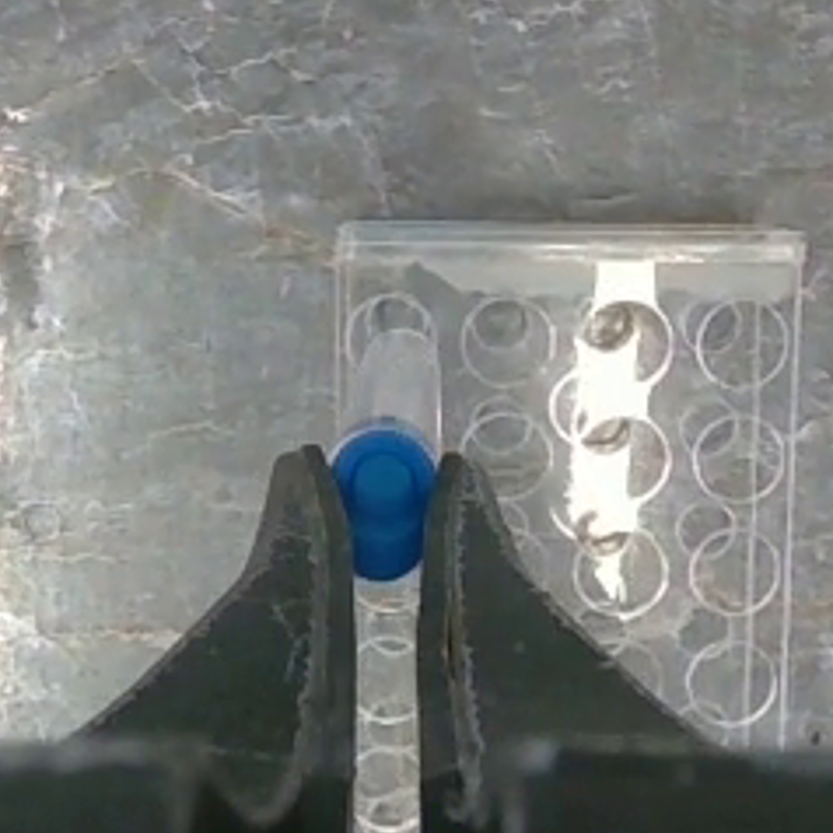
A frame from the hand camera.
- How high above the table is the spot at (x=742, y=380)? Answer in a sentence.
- Relative to the table, the height of the spot at (x=742, y=380) is 0.000 m.
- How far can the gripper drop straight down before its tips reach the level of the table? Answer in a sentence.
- To bring its tips level with the table, the hand must descend 0.106 m.
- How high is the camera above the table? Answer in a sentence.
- The camera is 0.253 m above the table.
